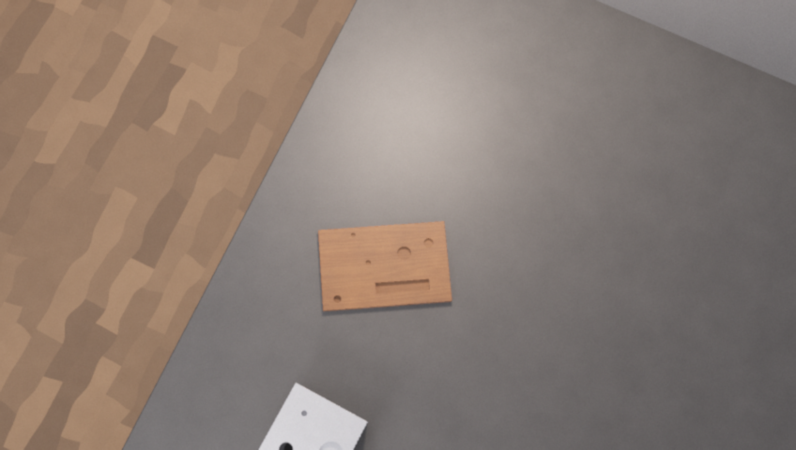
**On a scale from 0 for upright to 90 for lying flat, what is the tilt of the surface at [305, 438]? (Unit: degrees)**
90°.

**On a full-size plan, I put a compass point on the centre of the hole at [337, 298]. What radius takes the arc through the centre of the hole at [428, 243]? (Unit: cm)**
15 cm.

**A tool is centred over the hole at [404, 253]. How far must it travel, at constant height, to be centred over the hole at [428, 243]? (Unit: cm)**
4 cm.

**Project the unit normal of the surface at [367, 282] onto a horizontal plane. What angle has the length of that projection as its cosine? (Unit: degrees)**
90°.

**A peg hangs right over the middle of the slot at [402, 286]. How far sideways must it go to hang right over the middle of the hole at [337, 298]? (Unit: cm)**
9 cm.

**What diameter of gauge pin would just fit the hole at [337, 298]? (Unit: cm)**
1 cm.

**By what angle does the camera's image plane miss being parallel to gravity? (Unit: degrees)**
76°.

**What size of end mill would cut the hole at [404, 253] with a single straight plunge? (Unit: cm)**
2 cm.

